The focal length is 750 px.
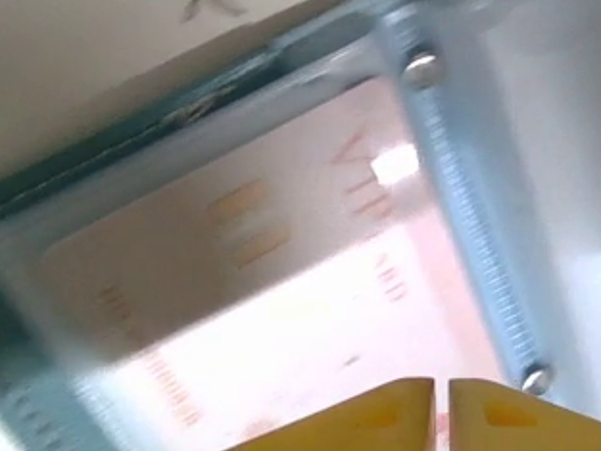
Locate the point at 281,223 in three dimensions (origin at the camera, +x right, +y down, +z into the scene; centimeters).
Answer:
(-0.3, 0.0, 11.6)

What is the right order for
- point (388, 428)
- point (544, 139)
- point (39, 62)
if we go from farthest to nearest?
point (544, 139), point (39, 62), point (388, 428)

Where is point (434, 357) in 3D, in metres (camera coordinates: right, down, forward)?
(0.024, 0.024, 0.135)

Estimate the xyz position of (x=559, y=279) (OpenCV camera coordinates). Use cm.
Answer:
(5.0, 1.1, 14.1)

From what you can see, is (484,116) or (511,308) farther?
(511,308)

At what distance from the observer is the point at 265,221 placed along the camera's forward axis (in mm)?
115

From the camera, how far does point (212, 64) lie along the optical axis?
0.111 meters

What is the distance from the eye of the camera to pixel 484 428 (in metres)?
0.076

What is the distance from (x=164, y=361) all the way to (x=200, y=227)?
0.068 ft

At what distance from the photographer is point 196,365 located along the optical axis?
11.9cm

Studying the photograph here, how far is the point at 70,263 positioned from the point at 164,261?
0.040ft

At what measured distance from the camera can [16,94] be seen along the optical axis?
10.4 centimetres

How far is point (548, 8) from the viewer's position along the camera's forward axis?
0.383 feet

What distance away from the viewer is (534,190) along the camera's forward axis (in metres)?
0.128

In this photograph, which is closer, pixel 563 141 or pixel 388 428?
pixel 388 428

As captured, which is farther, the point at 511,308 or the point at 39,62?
the point at 511,308

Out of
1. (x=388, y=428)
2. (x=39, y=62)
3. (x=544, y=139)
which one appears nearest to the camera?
(x=388, y=428)

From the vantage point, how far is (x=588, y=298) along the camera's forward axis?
0.479 feet

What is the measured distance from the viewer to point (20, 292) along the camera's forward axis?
4.38 inches

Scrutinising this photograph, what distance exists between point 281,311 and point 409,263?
0.023 metres
